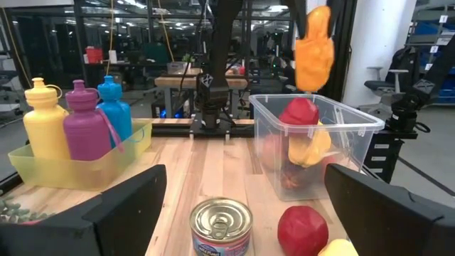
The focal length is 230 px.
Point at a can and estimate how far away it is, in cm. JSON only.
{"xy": [222, 217], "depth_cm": 31.1}
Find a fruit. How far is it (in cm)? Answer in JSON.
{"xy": [302, 224], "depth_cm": 29.0}
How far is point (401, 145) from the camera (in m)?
0.708
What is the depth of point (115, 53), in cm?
398.7
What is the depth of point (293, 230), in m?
0.289
